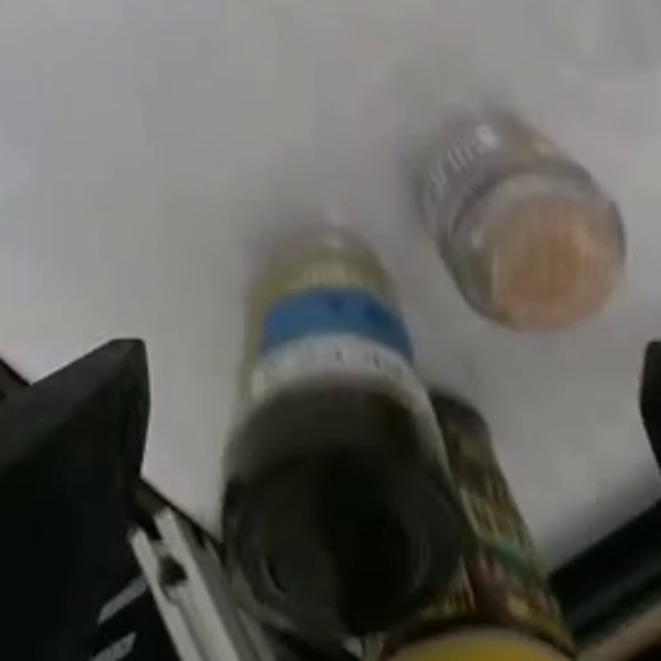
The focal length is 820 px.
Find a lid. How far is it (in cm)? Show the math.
Pixel: (345, 521)
Edges: (231, 552), (466, 537)
Apparent span = sqrt((466 - 231)^2 + (552 - 537)^2) = 235 px
Real span: about 4.2 cm
Distance from the camera = focal length * real span / apparent span = 820 * 4.2 / 235 = 14.7 cm
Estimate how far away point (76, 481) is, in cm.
8.5
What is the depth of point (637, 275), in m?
0.242
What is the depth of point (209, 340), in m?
0.243
